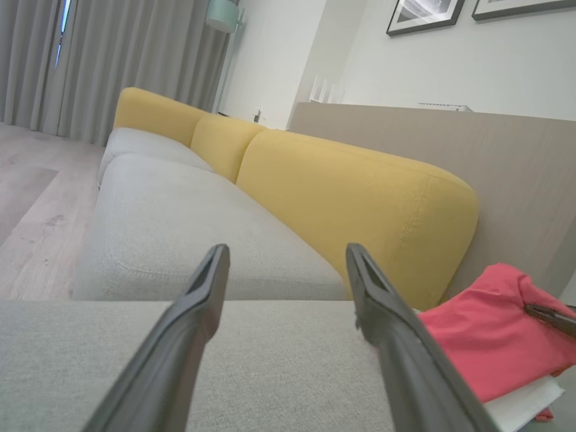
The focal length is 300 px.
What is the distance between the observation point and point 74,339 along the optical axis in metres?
0.25

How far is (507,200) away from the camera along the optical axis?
805mm

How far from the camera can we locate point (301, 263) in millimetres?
690

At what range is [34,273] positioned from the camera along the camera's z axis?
0.86 m

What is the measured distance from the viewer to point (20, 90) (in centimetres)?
265.0

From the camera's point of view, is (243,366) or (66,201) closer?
(243,366)

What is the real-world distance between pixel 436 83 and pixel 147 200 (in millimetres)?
1320

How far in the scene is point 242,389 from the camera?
0.25 meters

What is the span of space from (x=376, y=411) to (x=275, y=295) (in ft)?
1.12

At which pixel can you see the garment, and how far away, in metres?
(487,339), 0.299 metres

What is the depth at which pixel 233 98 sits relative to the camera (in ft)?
9.40

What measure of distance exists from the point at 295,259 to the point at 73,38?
131.80 inches

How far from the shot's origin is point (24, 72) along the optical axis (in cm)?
261.5

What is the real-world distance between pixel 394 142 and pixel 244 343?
107.0cm

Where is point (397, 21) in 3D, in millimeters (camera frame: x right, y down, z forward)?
(577, -1026, 1576)

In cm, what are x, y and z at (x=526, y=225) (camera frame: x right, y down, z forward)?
(62.0, 2.4, 75.6)

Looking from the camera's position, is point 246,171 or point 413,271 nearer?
point 413,271

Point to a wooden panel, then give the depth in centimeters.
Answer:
(502,156), 83.8 centimeters
